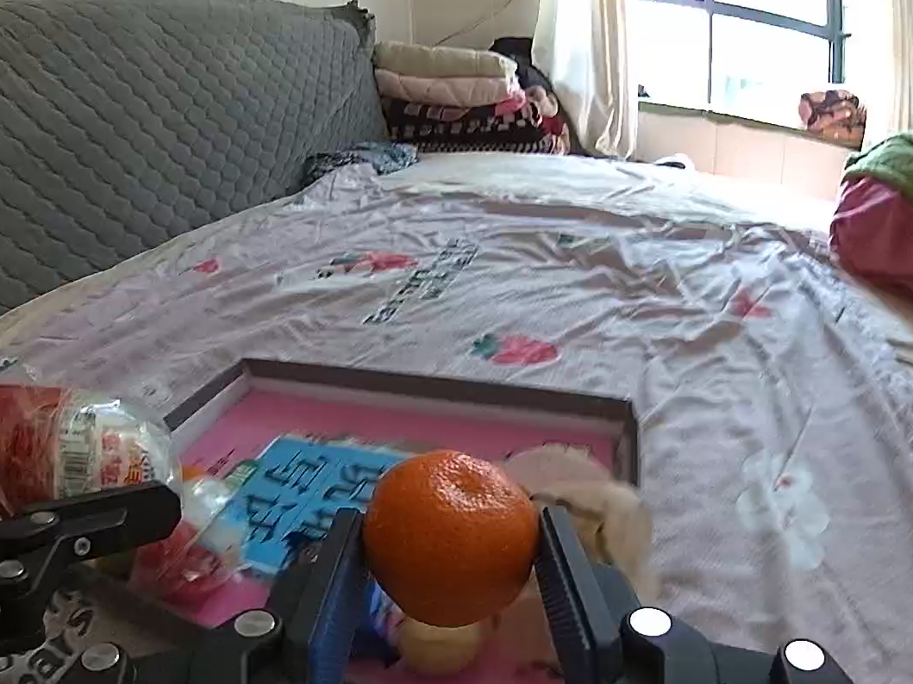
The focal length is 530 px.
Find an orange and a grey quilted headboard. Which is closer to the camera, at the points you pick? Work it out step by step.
Orange: at (447, 523), depth ≈ 10.3 cm
Grey quilted headboard: at (189, 130), depth ≈ 93.1 cm
Compare the depths: 10.3 < 93.1
Closer to the camera: orange
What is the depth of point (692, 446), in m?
0.334
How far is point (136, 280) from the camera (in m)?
0.634
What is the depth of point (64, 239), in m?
0.685
